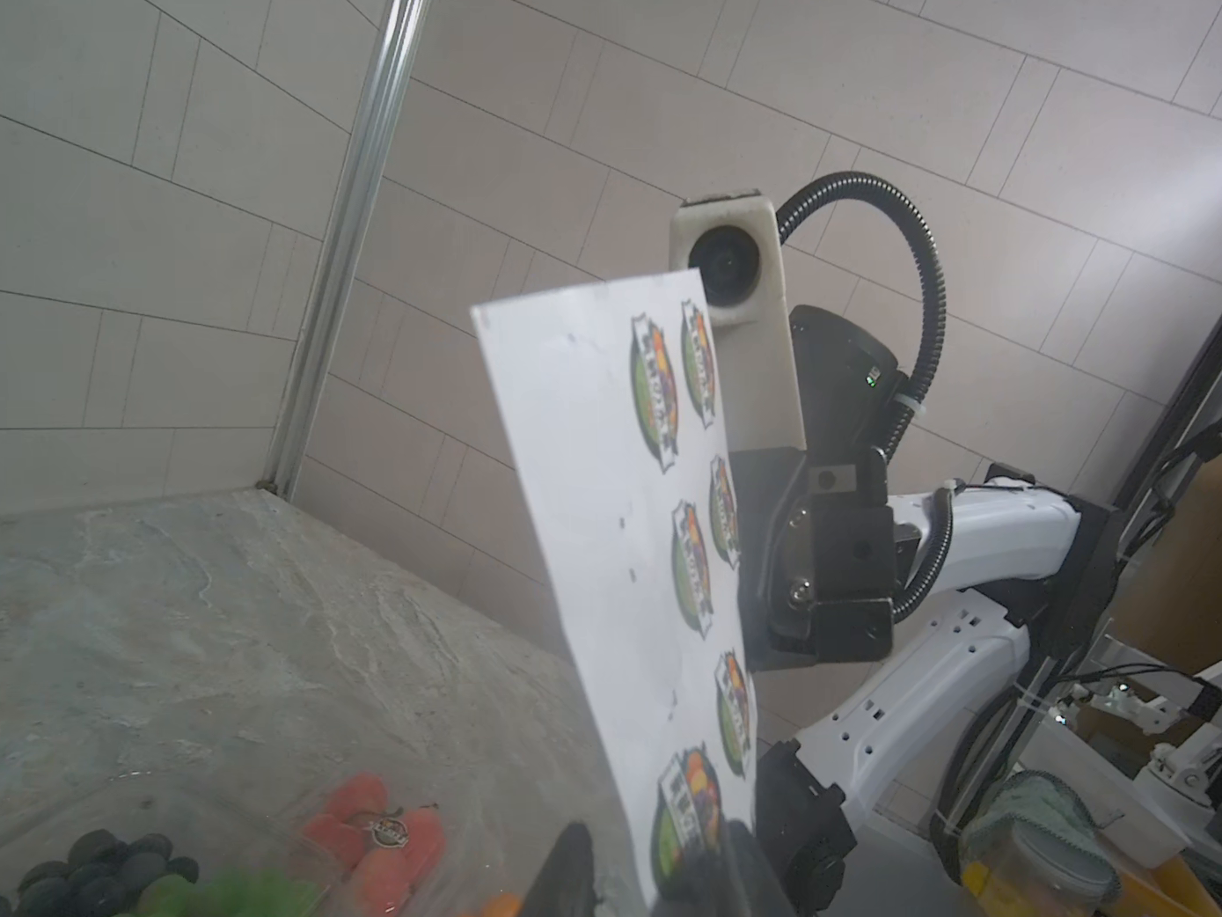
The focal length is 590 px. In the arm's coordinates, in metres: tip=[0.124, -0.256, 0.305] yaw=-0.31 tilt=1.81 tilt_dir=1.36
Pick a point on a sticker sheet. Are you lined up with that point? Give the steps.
Sticker sheet: pixel (603, 355)
Going straight down, the gripper lands at: (658, 837)
Gap right in the image ≈ -0.034 m
Gap up in the image ≈ -0.002 m
Image right, in the arm's axes = (cos(yaw), sin(yaw)) = (cos(-0.31), sin(-0.31)) = (0.952, -0.305)
Image up, in the arm's axes = (-sin(yaw), cos(yaw)) = (0.305, 0.952)
Move = gap right × image right + gap up × image up = -0.034 × (0.952, -0.305) + (-0.002) × (0.305, 0.952) = (-0.033, 0.008) m
Goal = tip + move = (0.124, -0.256) + (-0.033, 0.008) = (0.091, -0.248) m
Length of the move = √((-0.033)² + 0.008²) = 0.034 m
Lined up (within 0.02 m)? 0.034 ≥ 0.02, so no
